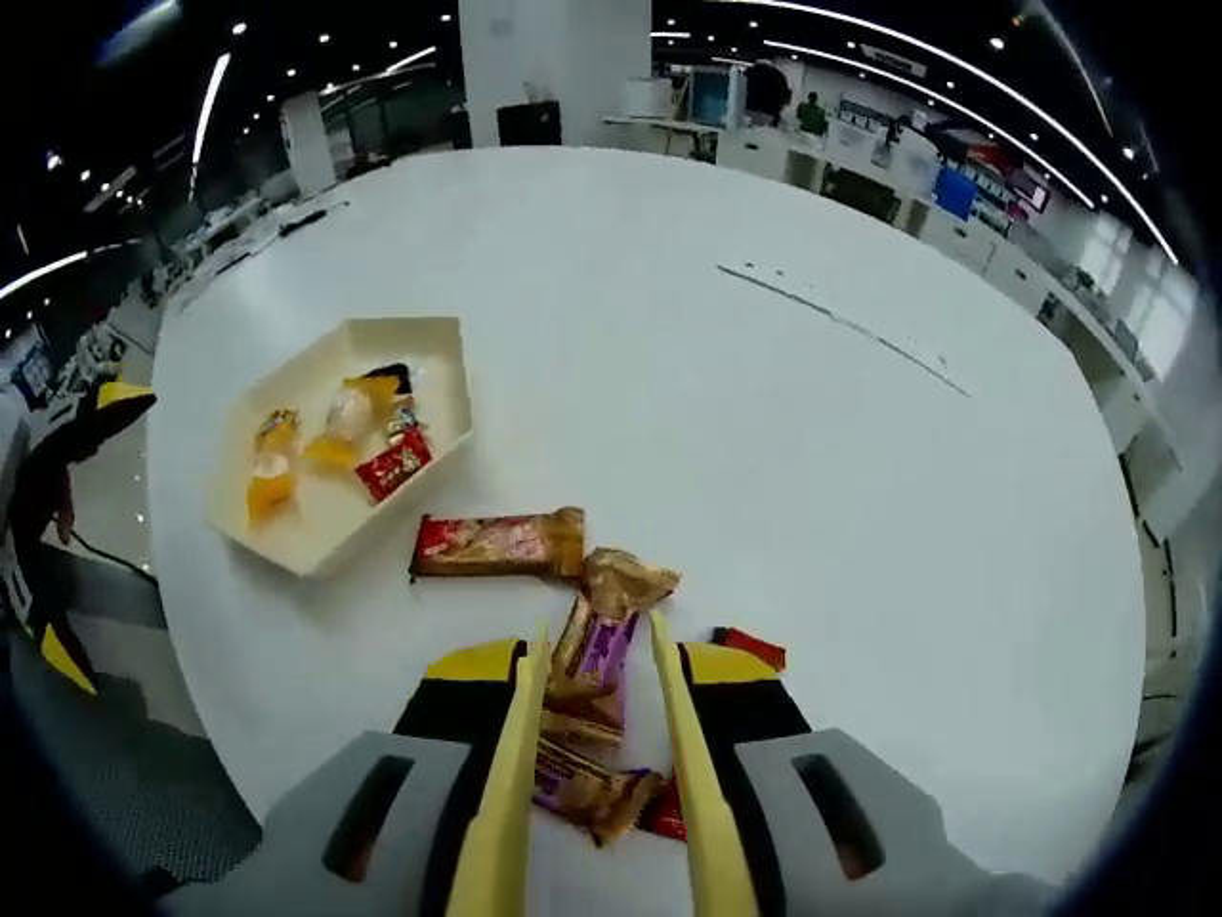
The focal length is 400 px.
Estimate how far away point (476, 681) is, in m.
0.077
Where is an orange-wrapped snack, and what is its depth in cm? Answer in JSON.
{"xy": [273, 478], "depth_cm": 18.8}
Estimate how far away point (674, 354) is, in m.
0.281
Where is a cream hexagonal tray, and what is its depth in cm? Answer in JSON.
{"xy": [312, 533], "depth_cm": 18.9}
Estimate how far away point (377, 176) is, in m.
0.982
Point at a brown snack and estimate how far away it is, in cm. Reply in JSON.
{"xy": [503, 545], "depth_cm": 17.9}
